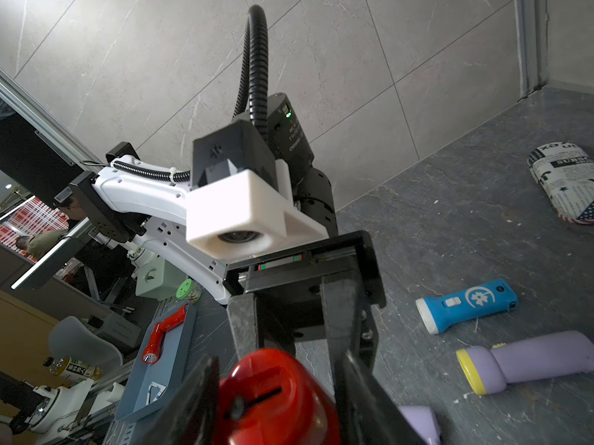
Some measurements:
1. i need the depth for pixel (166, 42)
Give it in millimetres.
519
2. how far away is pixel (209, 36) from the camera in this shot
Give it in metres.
0.524
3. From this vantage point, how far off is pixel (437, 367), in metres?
0.354
